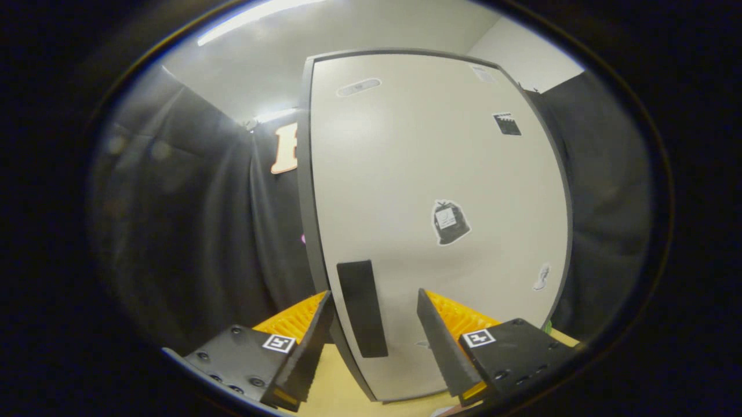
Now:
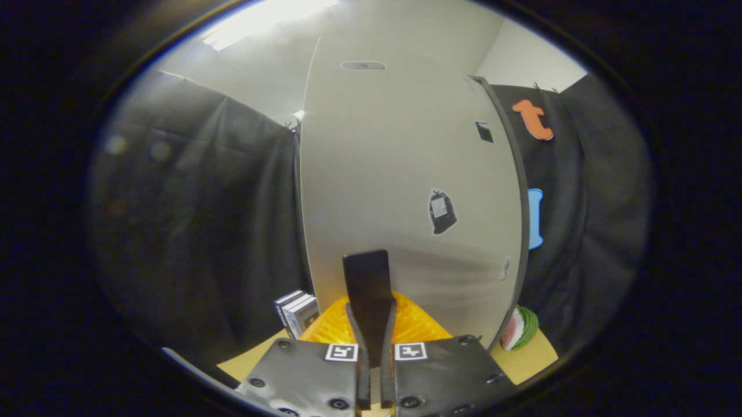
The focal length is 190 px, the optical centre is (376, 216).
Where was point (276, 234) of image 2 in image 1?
[231, 251]
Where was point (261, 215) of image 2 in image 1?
[212, 229]
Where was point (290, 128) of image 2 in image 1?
[248, 129]
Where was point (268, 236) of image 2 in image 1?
[222, 255]
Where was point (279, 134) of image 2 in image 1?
[235, 134]
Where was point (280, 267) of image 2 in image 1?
[241, 291]
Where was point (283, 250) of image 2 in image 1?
[240, 270]
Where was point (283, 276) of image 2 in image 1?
[245, 300]
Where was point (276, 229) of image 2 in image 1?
[230, 246]
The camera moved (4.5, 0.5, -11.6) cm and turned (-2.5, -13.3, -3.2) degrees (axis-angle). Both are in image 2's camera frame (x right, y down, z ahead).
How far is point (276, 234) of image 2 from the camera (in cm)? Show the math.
Match in image 1: (231, 251)
Lens distortion: too large to triangulate
Estimated depth ≈ 82.0 cm
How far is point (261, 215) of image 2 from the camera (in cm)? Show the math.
Match in image 1: (212, 229)
Lens distortion: too large to triangulate
Estimated depth ≈ 75.1 cm
